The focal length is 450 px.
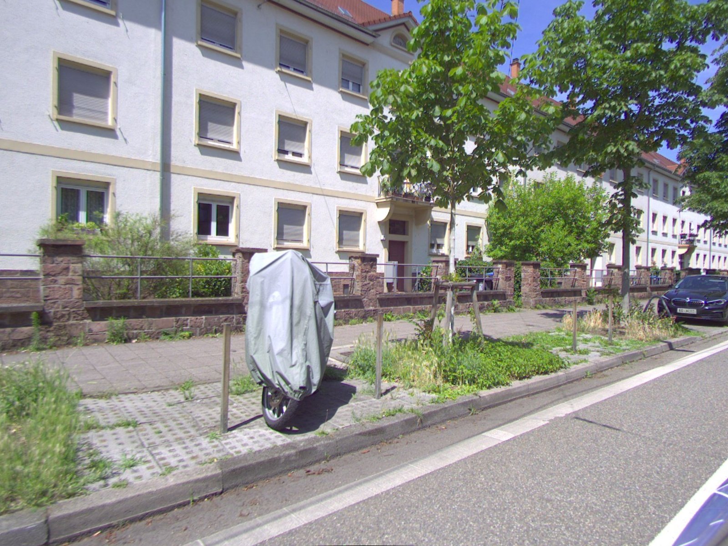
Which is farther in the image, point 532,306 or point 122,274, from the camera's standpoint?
point 532,306

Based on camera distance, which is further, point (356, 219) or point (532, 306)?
point (356, 219)

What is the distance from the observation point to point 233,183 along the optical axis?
14758 millimetres

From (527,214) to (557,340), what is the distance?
13.3m

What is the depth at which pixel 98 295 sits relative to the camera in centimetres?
833

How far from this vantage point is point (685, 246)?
144 feet

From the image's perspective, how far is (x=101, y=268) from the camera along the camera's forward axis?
768cm

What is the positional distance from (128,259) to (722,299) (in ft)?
50.4

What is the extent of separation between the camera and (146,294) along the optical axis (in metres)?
8.47

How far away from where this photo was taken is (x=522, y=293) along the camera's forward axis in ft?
51.9

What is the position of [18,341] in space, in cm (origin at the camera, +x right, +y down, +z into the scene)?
(-492, 94, 648)

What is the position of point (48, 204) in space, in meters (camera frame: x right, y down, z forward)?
(-8.11, -1.68, 11.61)

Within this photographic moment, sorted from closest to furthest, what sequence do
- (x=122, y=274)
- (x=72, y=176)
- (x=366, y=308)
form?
(x=122, y=274) < (x=366, y=308) < (x=72, y=176)

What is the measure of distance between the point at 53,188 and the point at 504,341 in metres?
11.6

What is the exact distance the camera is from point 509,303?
14.3 m

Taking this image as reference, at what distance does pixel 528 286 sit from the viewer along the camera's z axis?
15457 mm

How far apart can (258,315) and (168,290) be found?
5.06 metres

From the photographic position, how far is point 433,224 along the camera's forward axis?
21276mm

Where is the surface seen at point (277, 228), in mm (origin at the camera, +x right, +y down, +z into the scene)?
(-3075, -1539, 16011)

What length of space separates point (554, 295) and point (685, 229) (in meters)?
39.0

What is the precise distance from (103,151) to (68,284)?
693cm

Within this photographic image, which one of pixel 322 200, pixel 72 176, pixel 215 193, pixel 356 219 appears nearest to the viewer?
pixel 72 176

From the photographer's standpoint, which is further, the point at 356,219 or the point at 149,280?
the point at 356,219
